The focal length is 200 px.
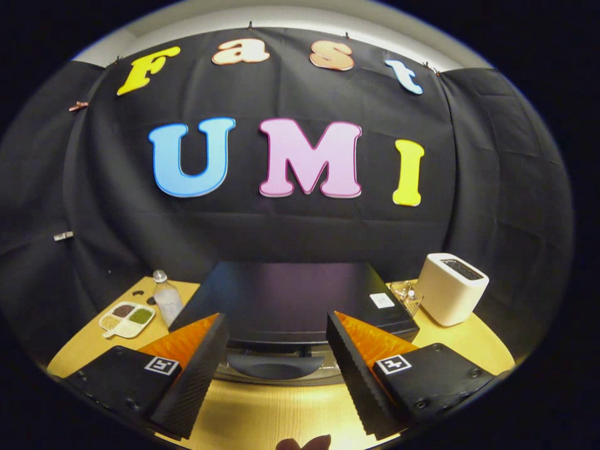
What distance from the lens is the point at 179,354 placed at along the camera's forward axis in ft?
0.231

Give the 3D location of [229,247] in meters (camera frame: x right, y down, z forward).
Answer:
(-0.249, 0.089, 0.689)

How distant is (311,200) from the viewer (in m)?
0.702

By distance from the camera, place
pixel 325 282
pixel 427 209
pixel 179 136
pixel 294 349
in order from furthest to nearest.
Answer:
pixel 427 209 → pixel 179 136 → pixel 325 282 → pixel 294 349

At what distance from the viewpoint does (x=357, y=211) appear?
73.4 centimetres

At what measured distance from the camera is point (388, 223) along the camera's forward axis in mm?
763

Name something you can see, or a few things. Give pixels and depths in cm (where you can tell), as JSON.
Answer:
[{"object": "toaster oven", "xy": [283, 300], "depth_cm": 25.6}, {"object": "table", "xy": [271, 412]}, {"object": "sectioned dish", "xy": [126, 320], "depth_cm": 31.4}]

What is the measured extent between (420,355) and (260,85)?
0.870 meters

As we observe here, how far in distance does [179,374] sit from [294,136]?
2.393ft

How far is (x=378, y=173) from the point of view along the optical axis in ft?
2.356

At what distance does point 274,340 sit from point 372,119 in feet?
2.796

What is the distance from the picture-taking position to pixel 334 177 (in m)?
0.697

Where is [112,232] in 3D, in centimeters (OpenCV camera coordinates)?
(-75.2, 2.6, 57.2)

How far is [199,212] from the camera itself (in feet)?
2.138

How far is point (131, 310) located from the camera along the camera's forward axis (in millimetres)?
361

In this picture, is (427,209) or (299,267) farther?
(427,209)

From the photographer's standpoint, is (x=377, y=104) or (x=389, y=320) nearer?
(x=389, y=320)

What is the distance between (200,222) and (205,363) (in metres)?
0.663
